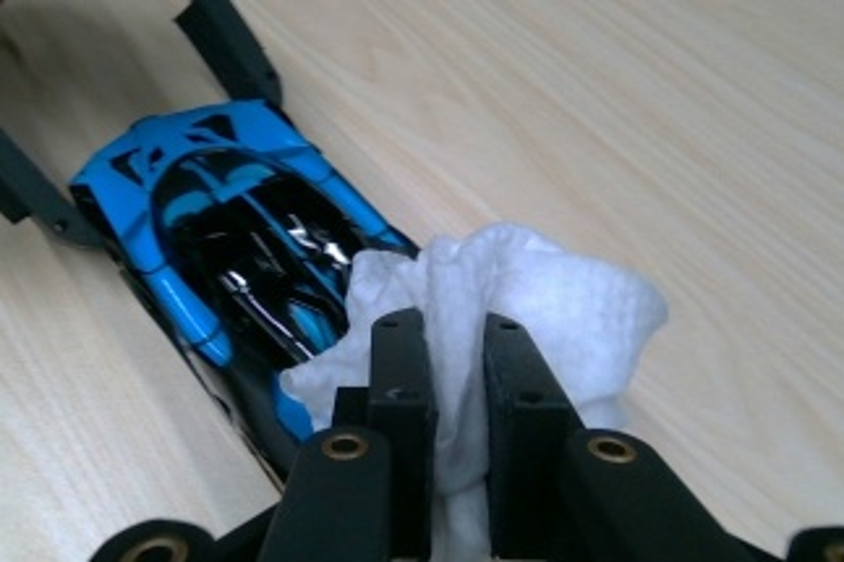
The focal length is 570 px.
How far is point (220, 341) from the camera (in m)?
0.135
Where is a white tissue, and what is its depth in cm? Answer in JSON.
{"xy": [589, 307], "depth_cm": 10.3}
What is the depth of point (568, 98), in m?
0.228
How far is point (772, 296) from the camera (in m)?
0.181
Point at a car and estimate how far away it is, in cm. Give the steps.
Location: (233, 223)
Edges: (167, 332), (348, 182)
Apparent span = √((348 - 167)² + (332 - 182)²) = 235 px
Real span ≈ 6.4 cm
Distance from the camera = focal length · real span / apparent span = 570 · 6.4 / 235 = 15.5 cm
